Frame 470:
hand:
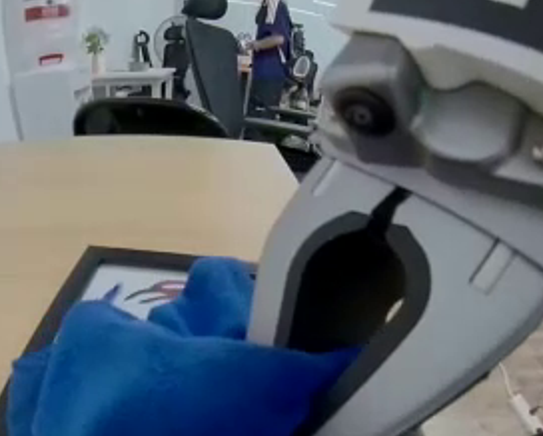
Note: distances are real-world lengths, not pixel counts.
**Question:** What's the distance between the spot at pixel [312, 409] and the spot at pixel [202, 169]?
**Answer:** About 33.8 cm

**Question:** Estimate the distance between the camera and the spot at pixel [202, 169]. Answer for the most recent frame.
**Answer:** About 38.9 cm

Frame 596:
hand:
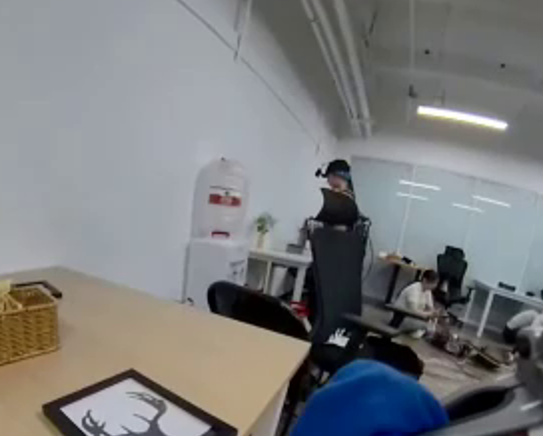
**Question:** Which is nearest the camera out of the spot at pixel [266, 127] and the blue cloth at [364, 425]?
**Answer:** The blue cloth at [364, 425]

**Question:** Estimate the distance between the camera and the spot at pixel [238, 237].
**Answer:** About 192.2 cm

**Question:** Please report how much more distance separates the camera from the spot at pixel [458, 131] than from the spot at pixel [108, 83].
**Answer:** About 356.6 cm

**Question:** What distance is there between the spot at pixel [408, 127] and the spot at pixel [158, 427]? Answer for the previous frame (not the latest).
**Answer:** About 11.7 cm

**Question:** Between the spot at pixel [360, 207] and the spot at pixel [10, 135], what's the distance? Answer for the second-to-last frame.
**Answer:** About 156.1 cm

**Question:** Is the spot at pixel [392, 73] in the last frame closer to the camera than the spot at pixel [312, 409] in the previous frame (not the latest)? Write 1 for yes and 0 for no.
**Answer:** 0

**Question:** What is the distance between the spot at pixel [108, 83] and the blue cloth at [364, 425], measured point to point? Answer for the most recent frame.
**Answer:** About 145.8 cm

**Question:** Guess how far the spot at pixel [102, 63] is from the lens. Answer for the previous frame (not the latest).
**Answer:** About 191.2 cm

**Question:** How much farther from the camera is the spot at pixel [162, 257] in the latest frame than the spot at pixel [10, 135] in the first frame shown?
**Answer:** 51.1 cm

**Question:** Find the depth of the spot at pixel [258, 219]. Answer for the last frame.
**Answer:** About 263.4 cm

